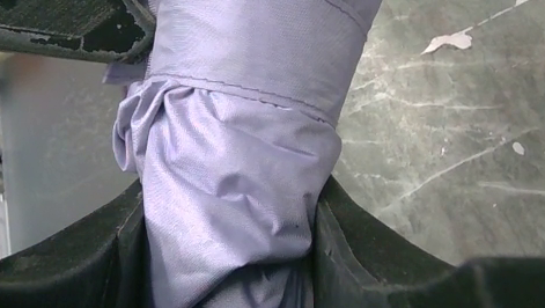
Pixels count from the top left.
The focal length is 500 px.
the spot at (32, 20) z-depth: 122 mm
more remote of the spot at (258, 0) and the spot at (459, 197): The spot at (459, 197)
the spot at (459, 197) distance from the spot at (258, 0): 264 mm
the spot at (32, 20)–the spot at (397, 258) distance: 103 mm
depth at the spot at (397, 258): 78 mm
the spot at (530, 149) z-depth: 306 mm
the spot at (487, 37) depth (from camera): 323 mm
